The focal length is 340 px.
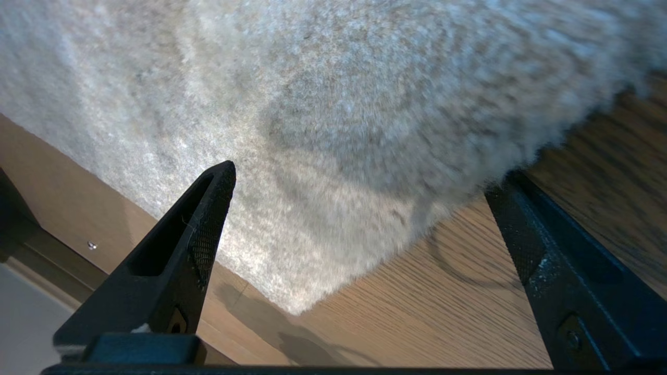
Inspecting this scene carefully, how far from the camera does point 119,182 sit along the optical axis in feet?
0.880

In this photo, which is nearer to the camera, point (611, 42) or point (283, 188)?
point (611, 42)

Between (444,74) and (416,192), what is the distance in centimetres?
4.9

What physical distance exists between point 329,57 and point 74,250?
679mm

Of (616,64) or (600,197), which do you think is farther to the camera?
(600,197)

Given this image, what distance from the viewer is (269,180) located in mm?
165

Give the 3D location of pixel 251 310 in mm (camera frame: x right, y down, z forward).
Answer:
(-87, 125, 348)

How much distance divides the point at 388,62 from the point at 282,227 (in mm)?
119

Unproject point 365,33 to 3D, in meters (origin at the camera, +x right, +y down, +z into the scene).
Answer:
(0.008, -0.045, 0.095)

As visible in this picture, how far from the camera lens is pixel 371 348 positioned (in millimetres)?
265

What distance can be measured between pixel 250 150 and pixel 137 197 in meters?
0.173

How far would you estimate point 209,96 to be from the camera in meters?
0.142

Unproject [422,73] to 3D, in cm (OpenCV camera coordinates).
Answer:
(2.5, -3.3, 9.5)

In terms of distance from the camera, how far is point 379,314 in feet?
0.718

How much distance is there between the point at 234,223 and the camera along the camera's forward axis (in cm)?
21.6

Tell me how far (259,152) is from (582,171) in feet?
0.397

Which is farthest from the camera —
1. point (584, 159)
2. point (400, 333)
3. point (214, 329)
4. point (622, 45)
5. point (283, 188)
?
point (214, 329)

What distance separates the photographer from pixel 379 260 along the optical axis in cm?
17.3

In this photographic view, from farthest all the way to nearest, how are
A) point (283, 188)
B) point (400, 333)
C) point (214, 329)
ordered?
point (214, 329) → point (400, 333) → point (283, 188)

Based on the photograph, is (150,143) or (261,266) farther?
(261,266)

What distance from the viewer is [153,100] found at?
16.3 centimetres

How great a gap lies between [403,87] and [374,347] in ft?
0.726

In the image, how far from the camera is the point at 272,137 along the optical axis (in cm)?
14.1
